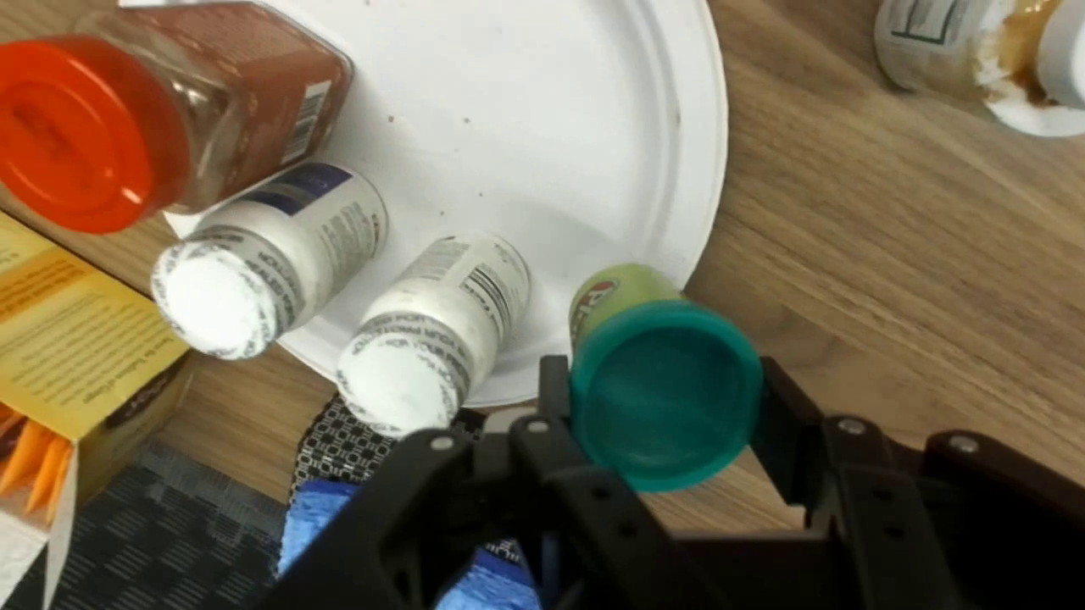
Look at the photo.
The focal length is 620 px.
Tell me if the outer white bottle near (445, 325) would slide into a 9 cm opening without touching the sides.
Yep.
Range to the outer white bottle near (445, 325)? Use cm. No need to be exact. Answer in a sentence.
The camera sees the outer white bottle near (445, 325) at a depth of 19 cm.
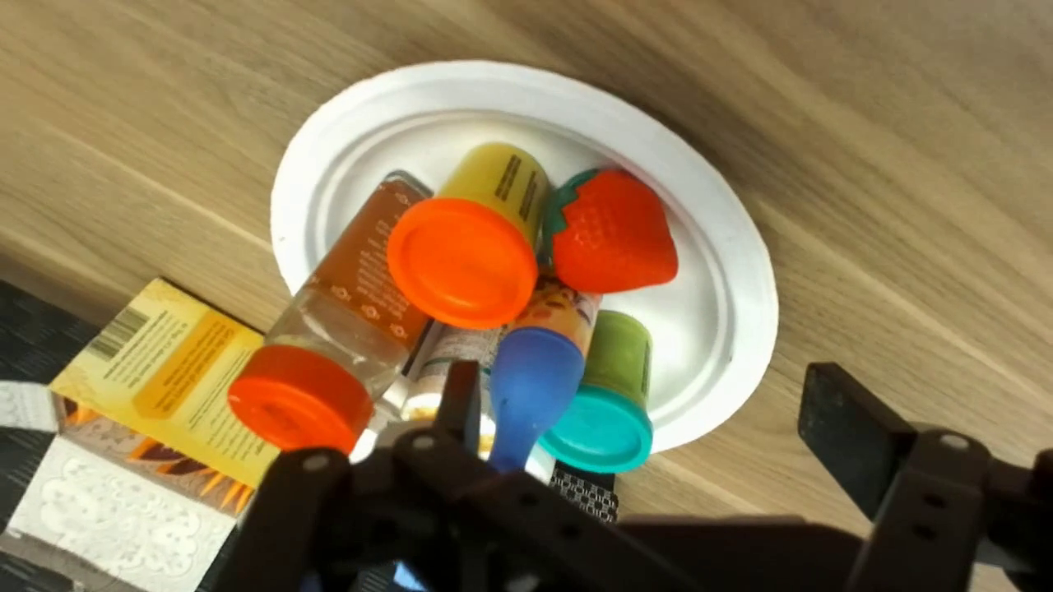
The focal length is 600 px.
Tell me if the red strawberry near (616, 234) would slide into a 2.3 cm opening without touching the sides.
Nope.
Range to the red strawberry near (616, 234)? Use cm. No need to be exact. Answer in a sentence.
The camera sees the red strawberry near (616, 234) at a depth of 20 cm.
